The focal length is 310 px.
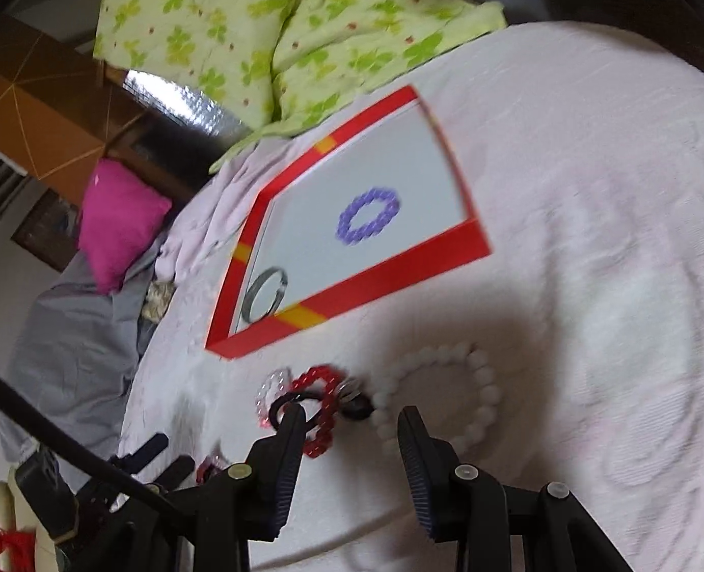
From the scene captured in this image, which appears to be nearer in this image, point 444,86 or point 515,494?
point 515,494

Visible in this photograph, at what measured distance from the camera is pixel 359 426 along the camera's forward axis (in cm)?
16.3

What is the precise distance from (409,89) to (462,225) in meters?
0.258

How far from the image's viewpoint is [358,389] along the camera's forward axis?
0.581 ft

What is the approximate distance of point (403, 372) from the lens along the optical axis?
0.164 meters

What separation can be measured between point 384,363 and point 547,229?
12.5 cm

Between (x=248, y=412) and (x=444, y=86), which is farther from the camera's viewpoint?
(x=444, y=86)

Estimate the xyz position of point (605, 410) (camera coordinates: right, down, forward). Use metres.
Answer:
(0.105, 0.046, 0.089)

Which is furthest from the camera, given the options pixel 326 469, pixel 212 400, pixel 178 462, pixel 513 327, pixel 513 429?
pixel 212 400

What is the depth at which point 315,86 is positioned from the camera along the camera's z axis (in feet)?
2.142

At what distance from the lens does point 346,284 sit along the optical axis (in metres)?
0.194

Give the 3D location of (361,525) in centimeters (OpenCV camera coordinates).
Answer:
(0.5, 12.3, 12.8)

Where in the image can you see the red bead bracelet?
(327, 424)

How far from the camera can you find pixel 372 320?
201 mm

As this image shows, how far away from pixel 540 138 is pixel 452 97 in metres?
0.157

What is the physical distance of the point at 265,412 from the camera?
0.223 m

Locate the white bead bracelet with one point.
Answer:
[444,395]

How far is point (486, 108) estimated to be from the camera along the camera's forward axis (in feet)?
0.830

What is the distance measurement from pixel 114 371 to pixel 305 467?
2.581 feet
